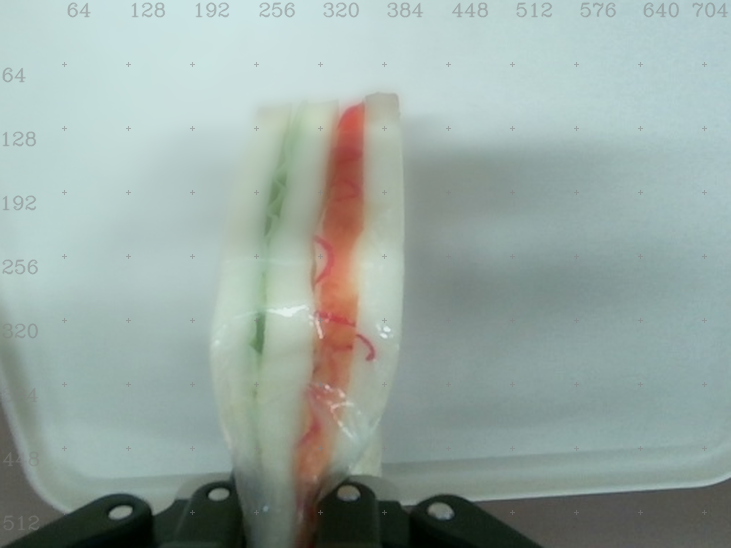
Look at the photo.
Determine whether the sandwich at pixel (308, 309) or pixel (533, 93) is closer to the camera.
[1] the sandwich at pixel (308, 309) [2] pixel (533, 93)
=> 1
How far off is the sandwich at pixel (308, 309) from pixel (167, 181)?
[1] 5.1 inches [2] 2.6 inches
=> 1
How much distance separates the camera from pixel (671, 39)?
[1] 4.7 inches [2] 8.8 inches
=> 2
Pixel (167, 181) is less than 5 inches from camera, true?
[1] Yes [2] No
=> 2
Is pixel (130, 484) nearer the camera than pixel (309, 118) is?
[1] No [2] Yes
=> 1
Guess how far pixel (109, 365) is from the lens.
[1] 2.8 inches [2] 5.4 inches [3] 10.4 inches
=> 3
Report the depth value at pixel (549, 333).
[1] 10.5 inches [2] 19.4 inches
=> 1
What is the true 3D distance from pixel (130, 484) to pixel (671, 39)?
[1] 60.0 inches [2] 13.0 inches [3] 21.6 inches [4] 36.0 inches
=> 2
